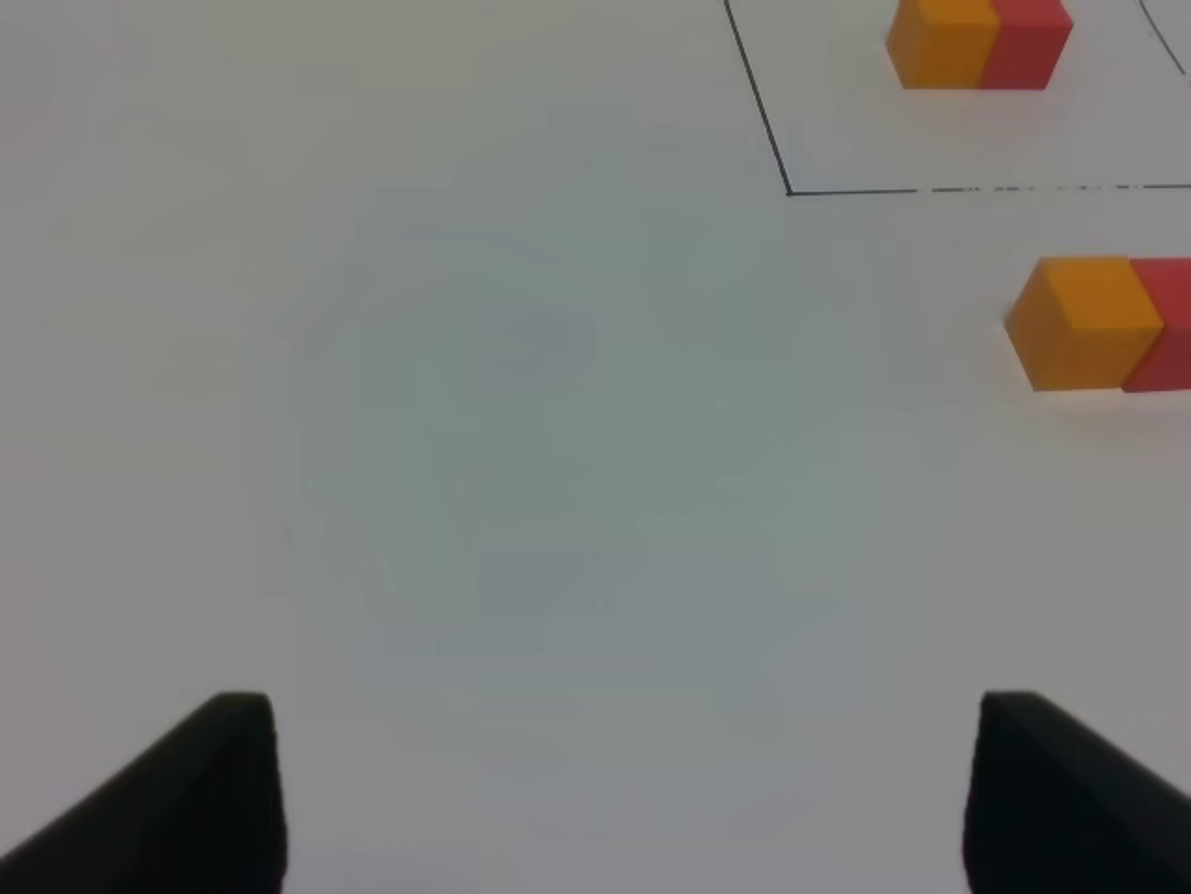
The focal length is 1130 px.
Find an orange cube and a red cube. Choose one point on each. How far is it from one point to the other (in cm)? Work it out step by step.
Orange cube: pixel (1083, 323), depth ≈ 37.0 cm
Red cube: pixel (1165, 315), depth ≈ 37.1 cm
Offset across the image ≈ 2.7 cm
Depth offset = 37.1 - 37.0 = 0.1 cm
Straight-line distance = √(offset across the image² + depth offset²) = √(2.7² + 0.1²) = 2.7 cm
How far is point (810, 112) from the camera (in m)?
0.494
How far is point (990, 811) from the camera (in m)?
0.110
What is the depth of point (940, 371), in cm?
39.2
